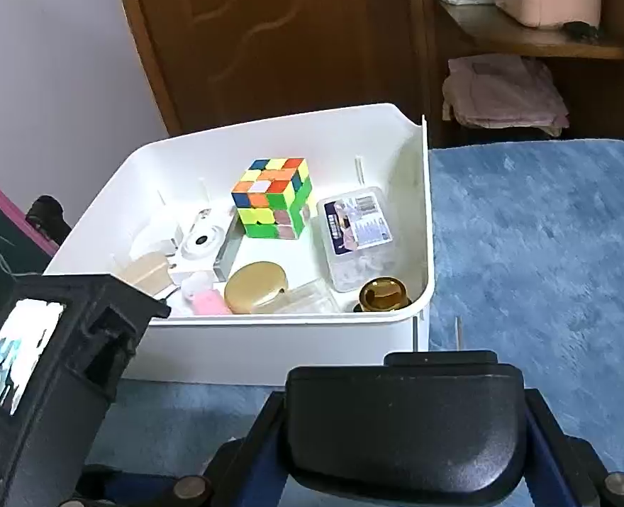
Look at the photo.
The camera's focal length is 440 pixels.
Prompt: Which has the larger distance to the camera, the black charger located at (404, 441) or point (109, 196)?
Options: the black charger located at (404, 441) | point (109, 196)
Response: point (109, 196)

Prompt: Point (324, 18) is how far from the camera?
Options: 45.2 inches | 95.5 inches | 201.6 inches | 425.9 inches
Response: 45.2 inches

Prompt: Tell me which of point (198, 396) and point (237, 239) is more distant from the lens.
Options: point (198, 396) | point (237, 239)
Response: point (237, 239)

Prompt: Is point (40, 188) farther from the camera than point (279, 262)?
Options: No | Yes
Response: Yes

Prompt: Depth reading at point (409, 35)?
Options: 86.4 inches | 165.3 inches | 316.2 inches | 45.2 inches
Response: 45.2 inches

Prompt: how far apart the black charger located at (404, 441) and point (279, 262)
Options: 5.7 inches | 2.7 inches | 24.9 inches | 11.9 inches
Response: 11.9 inches

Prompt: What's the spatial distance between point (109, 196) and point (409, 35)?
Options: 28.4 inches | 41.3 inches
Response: 41.3 inches

